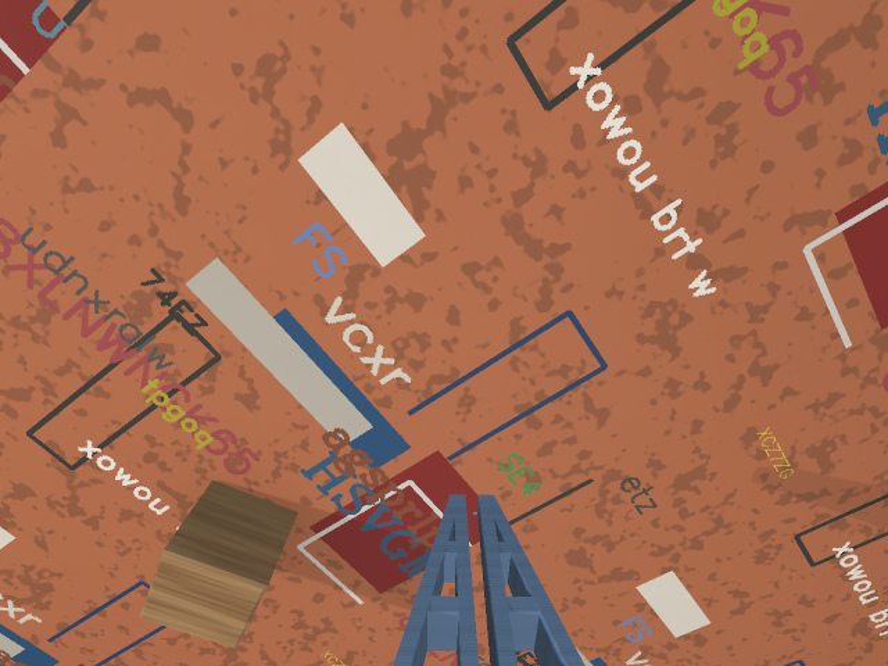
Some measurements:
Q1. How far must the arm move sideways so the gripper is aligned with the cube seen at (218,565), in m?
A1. 0.09 m to the left

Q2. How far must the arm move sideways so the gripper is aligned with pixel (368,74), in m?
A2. 0.03 m to the left

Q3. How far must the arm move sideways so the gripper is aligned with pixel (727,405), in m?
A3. 0.10 m to the right

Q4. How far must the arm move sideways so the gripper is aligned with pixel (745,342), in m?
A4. 0.10 m to the right

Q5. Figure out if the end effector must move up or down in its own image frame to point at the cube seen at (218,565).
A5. down

